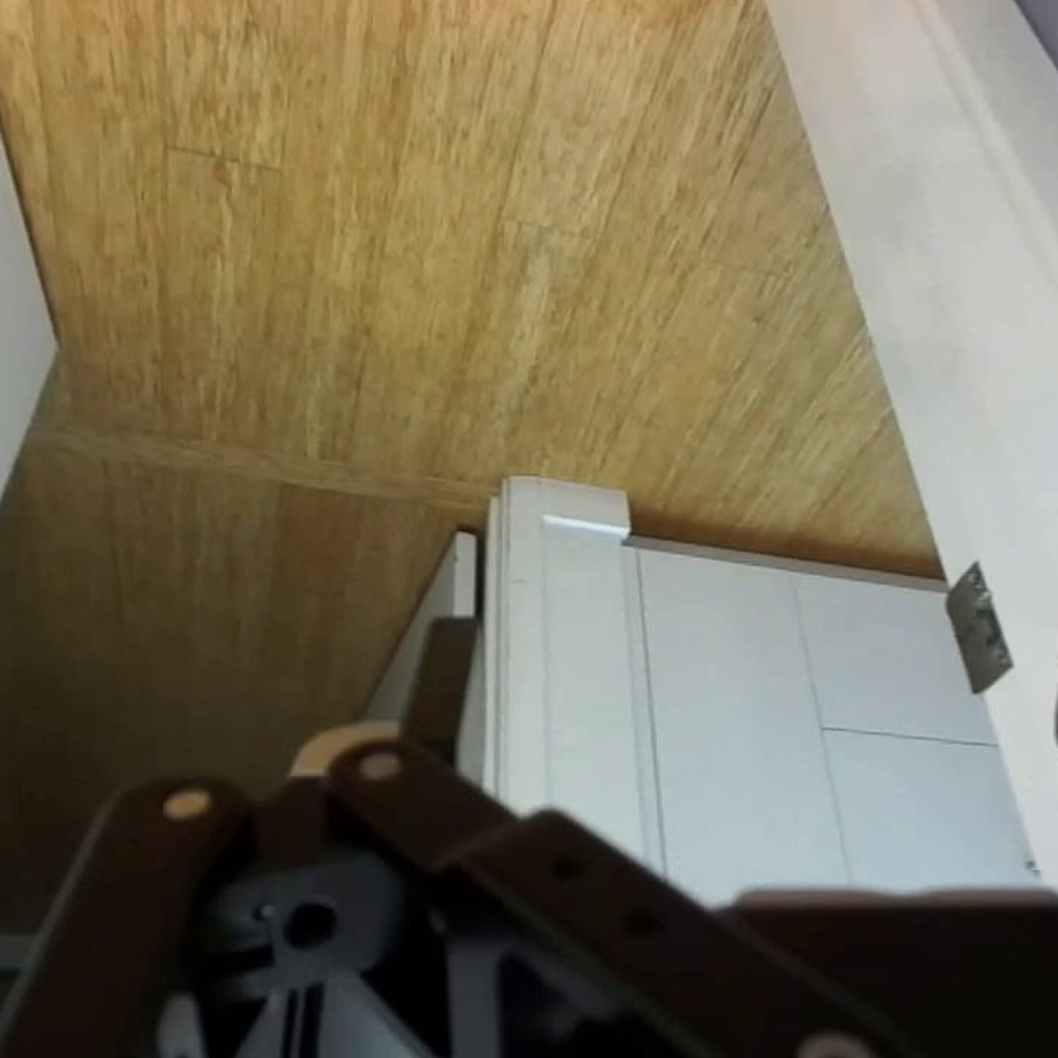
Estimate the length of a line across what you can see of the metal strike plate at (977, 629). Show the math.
Real span ≈ 5.5 cm
Edge pixels: (960, 576), (994, 683)
Span in pixels = √((994 − 960)² + (683 − 576)²) = 112 px
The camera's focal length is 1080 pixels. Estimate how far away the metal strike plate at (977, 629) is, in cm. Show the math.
Distance from the camera = focal length × real span ÷ span in pixels = 1080 × 5.5 ÷ 112 = 53.0 cm
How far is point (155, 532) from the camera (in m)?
2.136
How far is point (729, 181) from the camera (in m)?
1.474
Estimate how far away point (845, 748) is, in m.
1.845
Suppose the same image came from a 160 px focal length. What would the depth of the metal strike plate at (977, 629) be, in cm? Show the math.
Distance from the camera = focal length × real span ÷ span in pixels = 160 × 5.5 ÷ 112 = 7.9 cm
